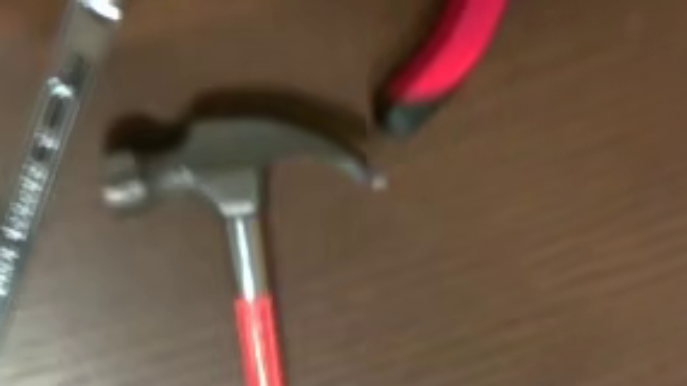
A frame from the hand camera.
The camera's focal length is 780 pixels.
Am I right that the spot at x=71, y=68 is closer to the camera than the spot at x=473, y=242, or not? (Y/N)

Y

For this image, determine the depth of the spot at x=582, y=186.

roughly 22.4 cm

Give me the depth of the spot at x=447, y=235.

roughly 21.5 cm

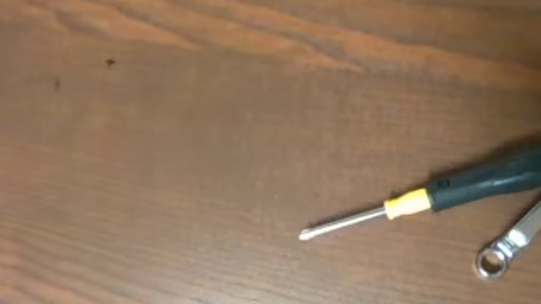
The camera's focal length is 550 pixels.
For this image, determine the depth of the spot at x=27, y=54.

roughly 38.1 cm

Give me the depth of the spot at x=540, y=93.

roughly 28.9 cm

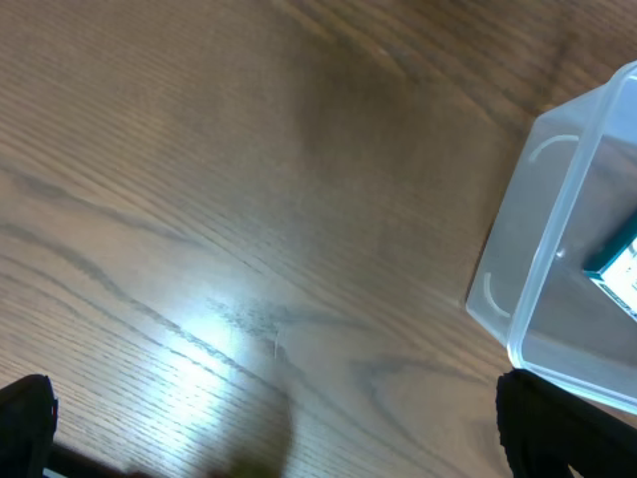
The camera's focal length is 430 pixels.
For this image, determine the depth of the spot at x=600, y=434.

roughly 6.9 cm

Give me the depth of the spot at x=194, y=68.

roughly 31.5 cm

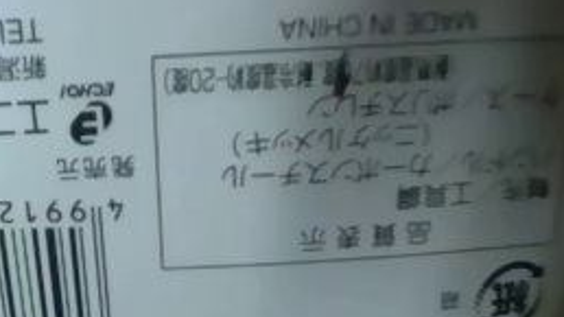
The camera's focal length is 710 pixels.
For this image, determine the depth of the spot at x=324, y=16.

roughly 5.3 cm

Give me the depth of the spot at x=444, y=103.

roughly 5.6 cm

